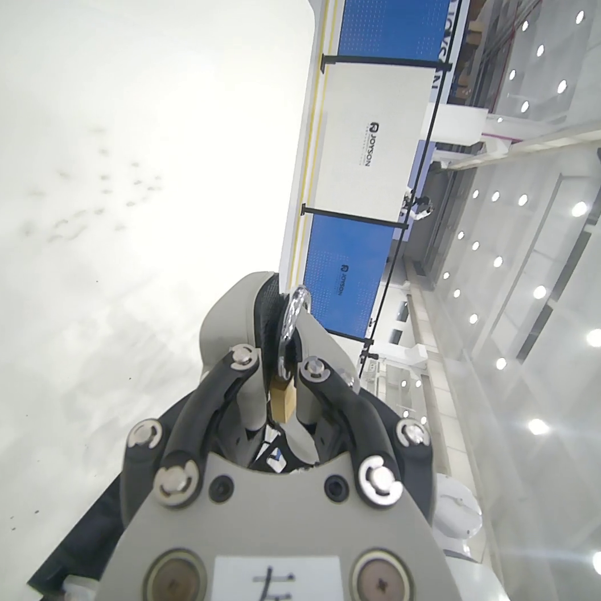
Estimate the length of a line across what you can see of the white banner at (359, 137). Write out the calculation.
Real size ~ 101.5 cm
Endpoints: (323, 132), (416, 145)
Apparent size = sqrt((416 - 323)**2 + (145 - 132)**2) = 94 px
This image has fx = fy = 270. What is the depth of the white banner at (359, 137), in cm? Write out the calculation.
Depth = focal length * real size / apparent size = 270 * 101.5 / 94 = 291.5 cm
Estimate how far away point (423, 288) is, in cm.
670.1
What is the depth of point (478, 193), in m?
5.657
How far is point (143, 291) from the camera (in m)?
0.268
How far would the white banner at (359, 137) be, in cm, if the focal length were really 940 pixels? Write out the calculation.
Depth = focal length * real size / apparent size = 940 * 101.5 / 94 = 1015.0 cm
